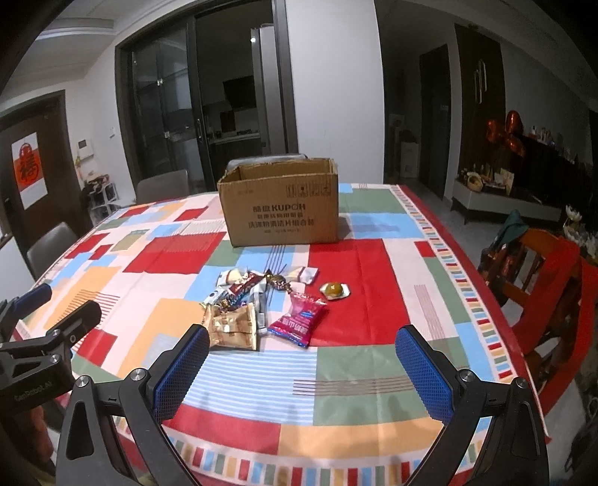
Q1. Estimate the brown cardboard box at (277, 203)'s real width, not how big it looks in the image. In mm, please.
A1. 228 mm

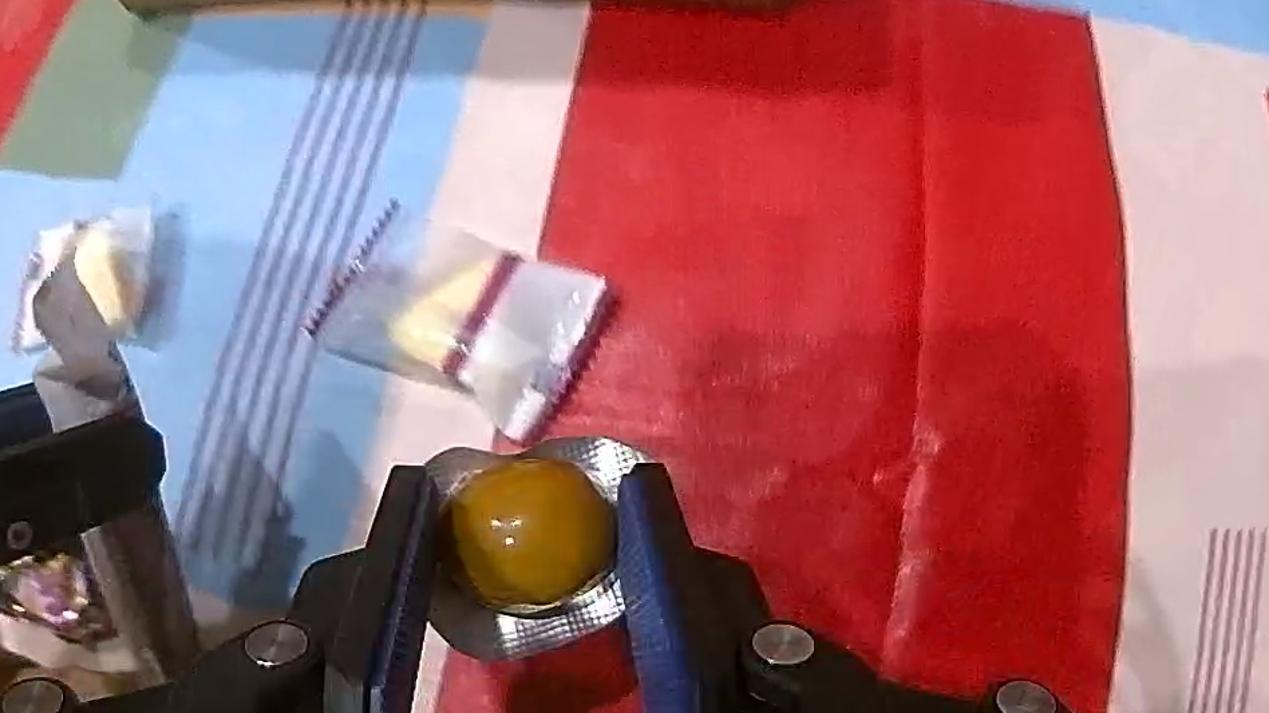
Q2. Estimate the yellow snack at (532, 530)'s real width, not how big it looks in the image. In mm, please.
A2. 23 mm

